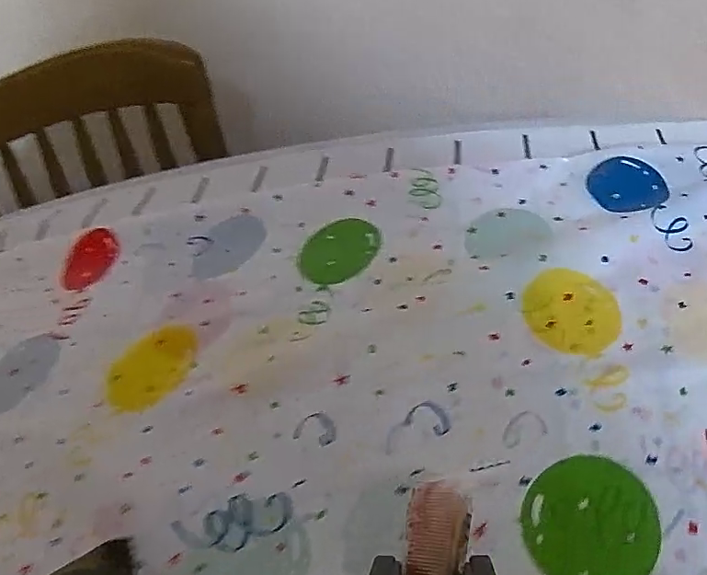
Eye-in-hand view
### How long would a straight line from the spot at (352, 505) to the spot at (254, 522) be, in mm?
I'd say 34 millimeters.

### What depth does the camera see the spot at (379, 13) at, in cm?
96.3 centimeters.

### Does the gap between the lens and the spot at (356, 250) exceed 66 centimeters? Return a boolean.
False

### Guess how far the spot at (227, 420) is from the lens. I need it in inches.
Roughly 10.1 inches.

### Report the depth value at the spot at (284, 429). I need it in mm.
I'd estimate 247 millimeters.

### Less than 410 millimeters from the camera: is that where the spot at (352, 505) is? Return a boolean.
True

